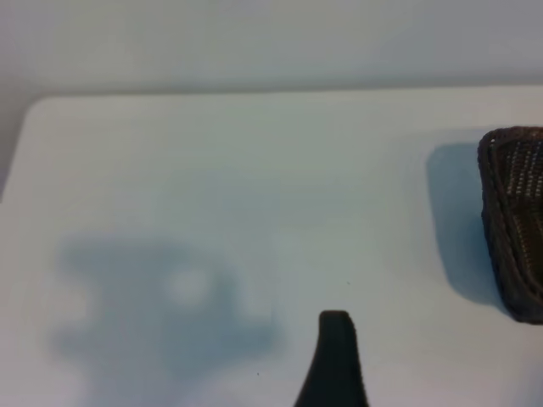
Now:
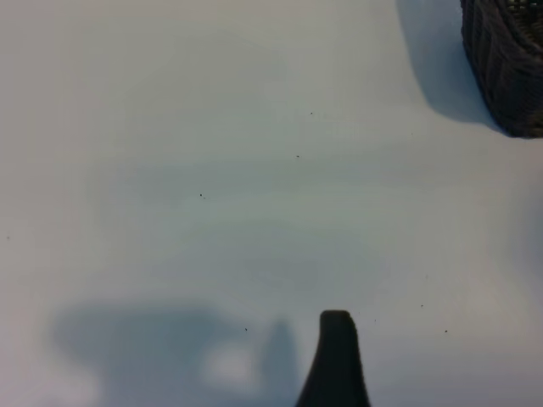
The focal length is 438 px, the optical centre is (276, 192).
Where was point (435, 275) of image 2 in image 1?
out of view
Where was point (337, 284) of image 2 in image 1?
out of view
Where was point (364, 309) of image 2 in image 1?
out of view
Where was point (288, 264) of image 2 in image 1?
out of view
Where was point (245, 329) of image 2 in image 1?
out of view
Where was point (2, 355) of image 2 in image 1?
out of view
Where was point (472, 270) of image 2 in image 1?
out of view
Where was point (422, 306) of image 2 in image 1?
out of view
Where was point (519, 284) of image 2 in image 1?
out of view
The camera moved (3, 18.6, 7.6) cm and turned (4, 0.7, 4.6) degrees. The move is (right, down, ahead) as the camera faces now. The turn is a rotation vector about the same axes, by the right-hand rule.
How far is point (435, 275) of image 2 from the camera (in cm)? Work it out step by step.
Same point in image 1: out of view, so can't triangulate
Estimated depth ~ 32.7 cm
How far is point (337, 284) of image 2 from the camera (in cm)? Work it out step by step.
Same point in image 1: out of view, so can't triangulate
Estimated depth ~ 32.4 cm
